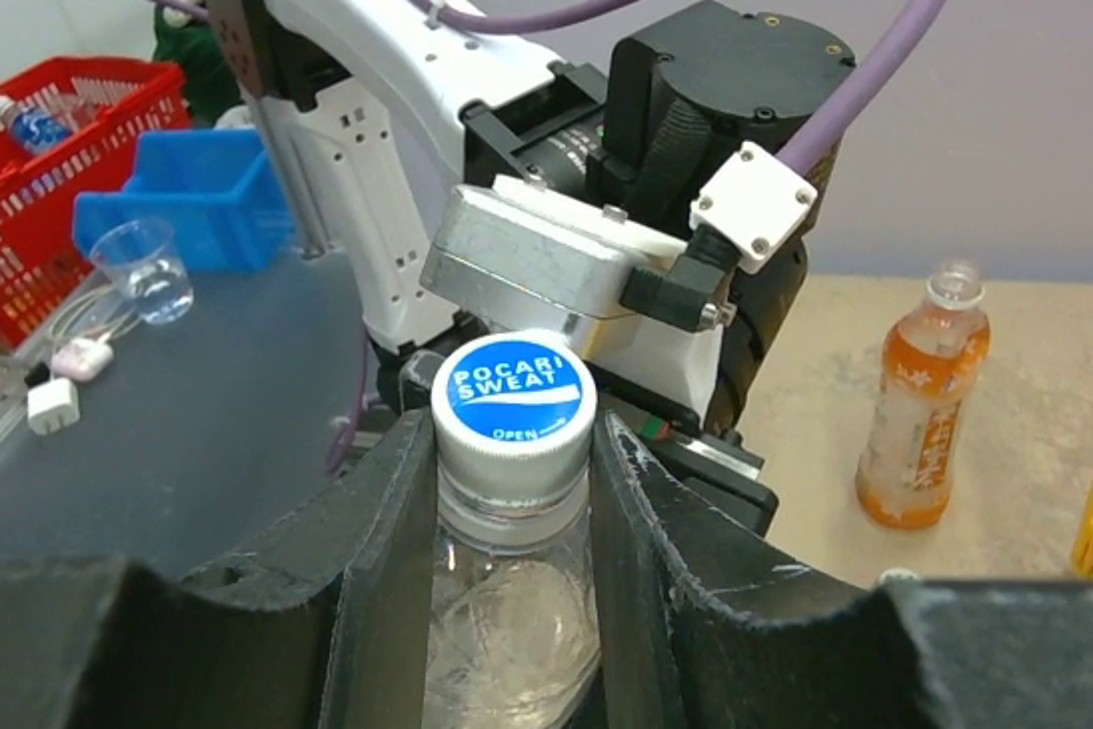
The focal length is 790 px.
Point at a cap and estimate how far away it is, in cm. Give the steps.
Location: (514, 396)
Opposite edges: (514, 332), (514, 544)
Size in the image = 544 - 332 = 212 px
Physical size ≈ 3.7 cm
Distance = focal length · physical size / size in the image = 790 · 3.7 / 212 = 13.8 cm
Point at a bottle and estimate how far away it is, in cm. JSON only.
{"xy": [936, 346], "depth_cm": 46.7}
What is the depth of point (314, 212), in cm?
91.5
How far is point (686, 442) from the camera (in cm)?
19.6
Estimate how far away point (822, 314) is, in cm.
75.4
